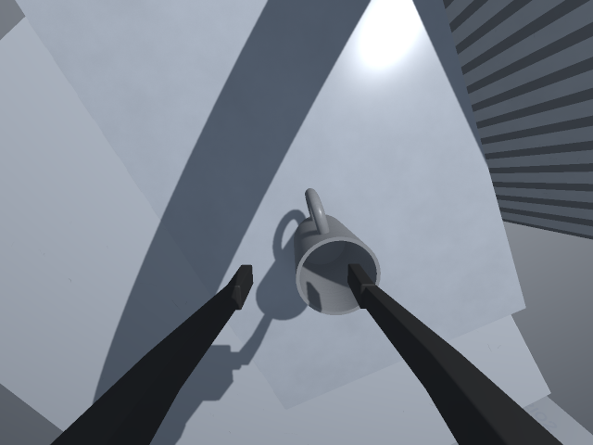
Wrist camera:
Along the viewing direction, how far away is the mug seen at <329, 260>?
Depth: 260 millimetres.
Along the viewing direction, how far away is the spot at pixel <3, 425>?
Depth: 1342 millimetres.
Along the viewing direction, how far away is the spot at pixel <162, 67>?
Depth: 213 millimetres.
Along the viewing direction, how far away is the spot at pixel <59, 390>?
Depth: 295 millimetres.
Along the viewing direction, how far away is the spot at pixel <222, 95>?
Depth: 220 millimetres.
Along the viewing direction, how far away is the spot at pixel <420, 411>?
Depth: 325 millimetres.
